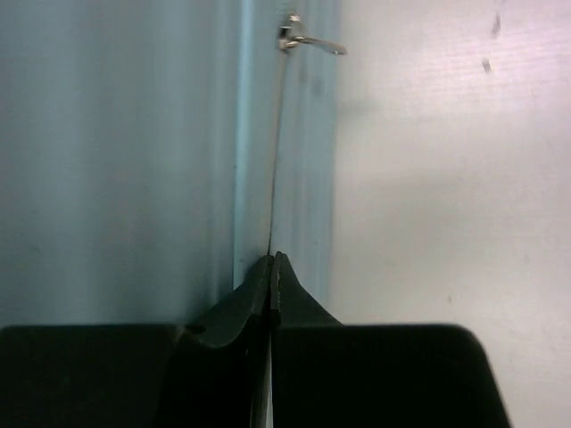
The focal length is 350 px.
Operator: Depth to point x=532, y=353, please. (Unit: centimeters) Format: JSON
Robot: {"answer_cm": 23.2}
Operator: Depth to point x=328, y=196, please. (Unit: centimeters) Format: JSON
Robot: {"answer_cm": 25.1}
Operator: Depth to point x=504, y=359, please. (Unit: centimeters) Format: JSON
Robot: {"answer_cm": 23.9}
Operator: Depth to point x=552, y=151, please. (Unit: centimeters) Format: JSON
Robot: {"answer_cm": 20.6}
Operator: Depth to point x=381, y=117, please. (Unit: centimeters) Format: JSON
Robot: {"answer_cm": 23.6}
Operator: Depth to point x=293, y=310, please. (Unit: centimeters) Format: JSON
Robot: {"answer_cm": 8.6}
